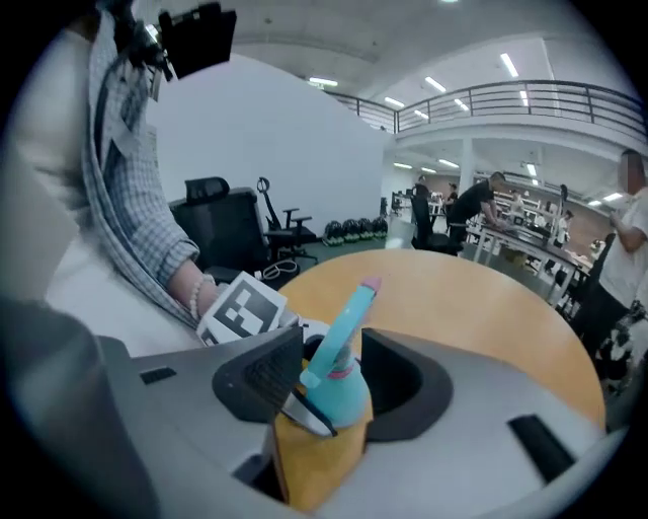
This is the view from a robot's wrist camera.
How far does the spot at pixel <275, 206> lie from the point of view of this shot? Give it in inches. 83.0 inches.
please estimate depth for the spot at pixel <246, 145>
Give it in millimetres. 1615 millimetres.
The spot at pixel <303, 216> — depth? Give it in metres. 2.363 metres.
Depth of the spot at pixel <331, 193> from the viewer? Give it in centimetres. 245.6 centimetres.
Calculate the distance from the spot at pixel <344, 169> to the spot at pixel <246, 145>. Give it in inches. 61.7 inches.
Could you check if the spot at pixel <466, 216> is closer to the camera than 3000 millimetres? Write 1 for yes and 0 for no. 1
